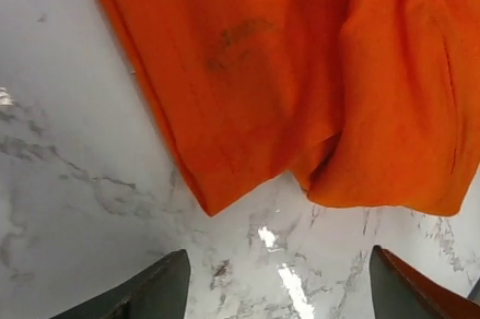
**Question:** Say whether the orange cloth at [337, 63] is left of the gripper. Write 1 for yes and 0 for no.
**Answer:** 0

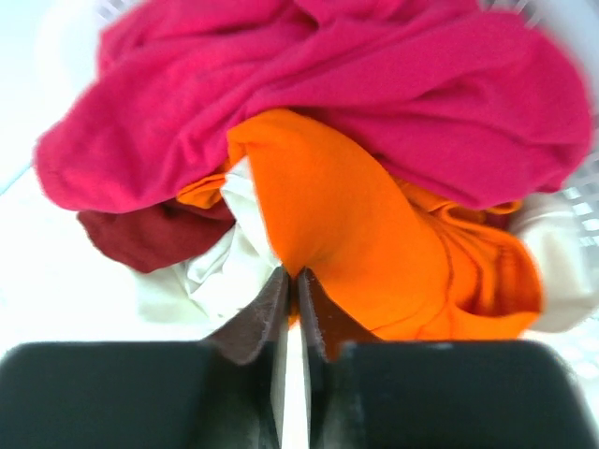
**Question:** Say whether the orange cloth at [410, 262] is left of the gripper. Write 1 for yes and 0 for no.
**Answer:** 0

